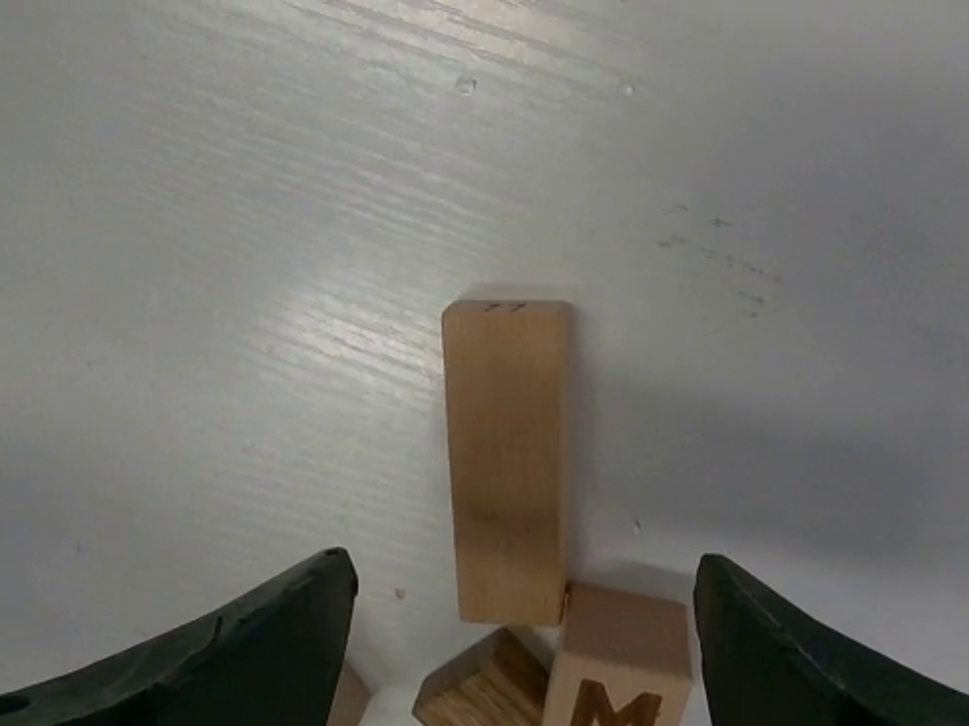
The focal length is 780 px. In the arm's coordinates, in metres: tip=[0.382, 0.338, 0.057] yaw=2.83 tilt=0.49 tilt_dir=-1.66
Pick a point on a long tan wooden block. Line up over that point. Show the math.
Long tan wooden block: at (508, 458)
Going straight down, the gripper lands at: (539, 514)
Error right in the picture ≈ -0.007 m
Error up in the picture ≈ 0.013 m
Picture right, in the arm's axes = (cos(yaw), sin(yaw)) = (cos(2.83), sin(2.83)) = (-0.952, 0.307)
Picture up, in the arm's axes = (-sin(yaw), cos(yaw)) = (-0.307, -0.952)
Move = error right × picture right + error up × picture up = -0.007 × (-0.952, 0.307) + 0.013 × (-0.307, -0.952) = (0.003, -0.015) m
New position = tip + move = (0.382, 0.338) + (0.003, -0.015) = (0.385, 0.323) m
Length of the move = √(0.003² + (-0.015)²) = 0.015 m
Lined up before moving (within 0.02 m)? 0.015 < 0.02, so yes
